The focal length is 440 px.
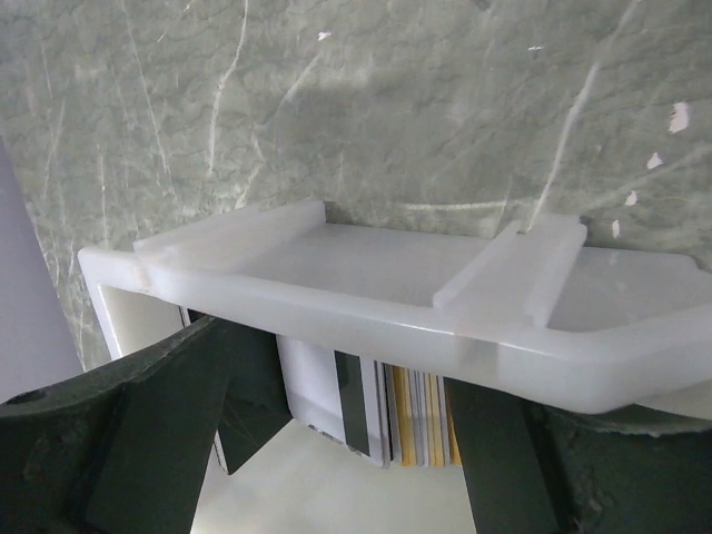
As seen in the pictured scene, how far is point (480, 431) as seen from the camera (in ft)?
0.346

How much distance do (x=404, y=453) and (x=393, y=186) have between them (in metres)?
0.098

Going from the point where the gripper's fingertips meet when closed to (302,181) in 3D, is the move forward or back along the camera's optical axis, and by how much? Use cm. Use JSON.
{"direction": "forward", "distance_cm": 2.7}

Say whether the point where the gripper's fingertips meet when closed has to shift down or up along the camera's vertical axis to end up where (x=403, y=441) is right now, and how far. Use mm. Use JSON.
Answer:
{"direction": "down", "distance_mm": 44}

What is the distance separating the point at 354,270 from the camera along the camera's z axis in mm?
125

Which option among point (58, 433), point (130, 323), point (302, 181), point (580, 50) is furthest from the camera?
point (302, 181)

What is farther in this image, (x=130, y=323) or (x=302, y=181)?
(x=302, y=181)

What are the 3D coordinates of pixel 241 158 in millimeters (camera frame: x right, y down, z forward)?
(-49, -49, 190)

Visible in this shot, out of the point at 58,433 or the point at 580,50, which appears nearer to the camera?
the point at 58,433

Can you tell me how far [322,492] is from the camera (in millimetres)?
182

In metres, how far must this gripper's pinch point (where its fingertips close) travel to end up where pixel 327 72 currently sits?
0.089

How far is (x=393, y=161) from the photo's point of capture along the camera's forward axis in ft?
0.496

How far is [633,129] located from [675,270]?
0.123 ft

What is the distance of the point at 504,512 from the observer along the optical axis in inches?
3.49

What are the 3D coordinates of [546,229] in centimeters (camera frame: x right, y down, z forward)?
(5.5, -1.2, 12.5)

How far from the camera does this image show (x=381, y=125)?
149 mm

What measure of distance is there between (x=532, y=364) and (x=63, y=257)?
0.361 m

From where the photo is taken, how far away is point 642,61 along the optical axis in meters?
0.105

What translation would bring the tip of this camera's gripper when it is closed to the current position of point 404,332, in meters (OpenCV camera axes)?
(0.008, -0.007, -0.066)

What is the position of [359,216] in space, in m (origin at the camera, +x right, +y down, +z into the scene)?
(0.002, -0.020, 0.167)

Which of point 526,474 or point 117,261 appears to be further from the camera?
point 117,261

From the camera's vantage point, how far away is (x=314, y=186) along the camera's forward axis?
6.84 inches

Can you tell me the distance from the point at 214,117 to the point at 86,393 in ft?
0.473

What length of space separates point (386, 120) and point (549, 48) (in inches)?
2.08

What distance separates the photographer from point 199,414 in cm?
11.8

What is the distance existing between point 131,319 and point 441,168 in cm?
11.2

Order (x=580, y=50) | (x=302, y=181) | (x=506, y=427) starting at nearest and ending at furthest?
(x=506, y=427) → (x=580, y=50) → (x=302, y=181)
